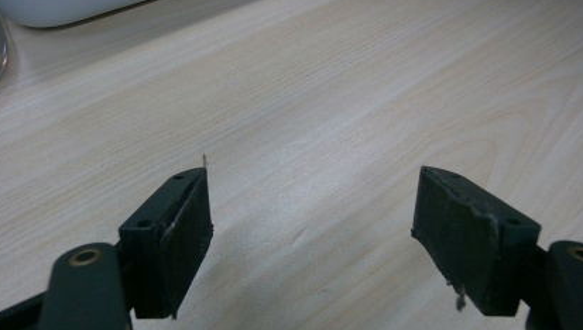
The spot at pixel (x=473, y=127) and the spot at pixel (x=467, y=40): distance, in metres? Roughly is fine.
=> I'd say 0.07 metres.
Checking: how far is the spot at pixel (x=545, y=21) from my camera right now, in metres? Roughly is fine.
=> About 0.21 metres.
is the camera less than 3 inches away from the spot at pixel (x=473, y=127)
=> no
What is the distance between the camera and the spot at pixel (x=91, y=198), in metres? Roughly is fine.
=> It's about 0.12 metres away.
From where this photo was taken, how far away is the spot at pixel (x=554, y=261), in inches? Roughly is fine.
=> About 2 inches from the camera.
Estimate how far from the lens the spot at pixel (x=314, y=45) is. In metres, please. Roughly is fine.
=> Its depth is about 0.18 metres.
